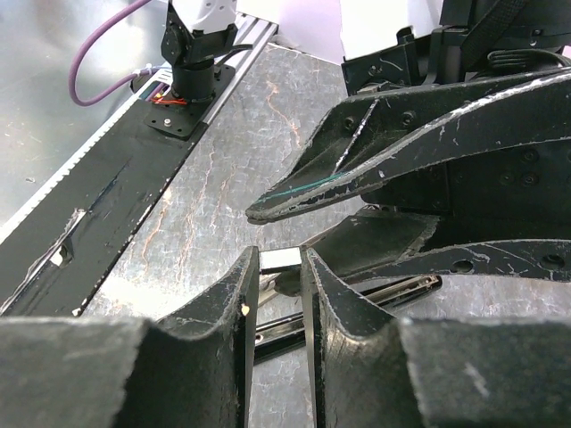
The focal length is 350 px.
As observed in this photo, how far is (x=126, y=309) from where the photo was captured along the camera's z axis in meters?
0.354

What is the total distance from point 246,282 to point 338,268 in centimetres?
6.0

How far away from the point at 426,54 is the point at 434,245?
0.477ft

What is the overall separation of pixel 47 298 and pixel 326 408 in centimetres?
36.4

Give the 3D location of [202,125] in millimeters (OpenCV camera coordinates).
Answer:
(-122, -135, 526)

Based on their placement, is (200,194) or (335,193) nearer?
(335,193)

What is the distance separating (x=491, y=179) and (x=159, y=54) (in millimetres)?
619

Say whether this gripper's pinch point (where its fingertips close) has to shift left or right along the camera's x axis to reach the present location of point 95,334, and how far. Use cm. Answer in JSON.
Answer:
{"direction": "left", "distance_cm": 1.6}

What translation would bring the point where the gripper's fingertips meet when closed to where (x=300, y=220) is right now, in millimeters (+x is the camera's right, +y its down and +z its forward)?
(23, -10, 307)

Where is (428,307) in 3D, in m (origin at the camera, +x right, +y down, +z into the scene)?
(0.173, 0.111, 0.414)

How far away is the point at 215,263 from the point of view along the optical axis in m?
0.400

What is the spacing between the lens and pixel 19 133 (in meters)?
0.457

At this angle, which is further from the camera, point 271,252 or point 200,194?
point 200,194

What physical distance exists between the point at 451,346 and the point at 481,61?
0.688ft

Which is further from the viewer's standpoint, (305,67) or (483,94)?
(305,67)

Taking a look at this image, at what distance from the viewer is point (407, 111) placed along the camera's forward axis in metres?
0.148

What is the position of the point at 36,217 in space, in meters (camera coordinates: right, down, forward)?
(-0.280, 0.003, 0.391)

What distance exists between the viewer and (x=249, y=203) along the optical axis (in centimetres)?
45.8

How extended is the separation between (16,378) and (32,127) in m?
0.554

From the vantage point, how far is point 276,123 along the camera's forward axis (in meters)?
0.559

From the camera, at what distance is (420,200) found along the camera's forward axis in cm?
17.3

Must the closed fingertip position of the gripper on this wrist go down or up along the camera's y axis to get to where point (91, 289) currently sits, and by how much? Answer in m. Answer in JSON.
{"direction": "down", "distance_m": 0.059}

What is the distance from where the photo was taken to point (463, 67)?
0.206 meters

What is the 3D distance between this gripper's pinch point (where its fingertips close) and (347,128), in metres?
0.071

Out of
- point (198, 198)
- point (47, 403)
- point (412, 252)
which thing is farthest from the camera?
point (198, 198)

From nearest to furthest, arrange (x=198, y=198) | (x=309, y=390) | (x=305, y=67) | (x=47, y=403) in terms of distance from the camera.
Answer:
(x=47, y=403) → (x=309, y=390) → (x=198, y=198) → (x=305, y=67)

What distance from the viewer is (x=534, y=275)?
0.470 ft
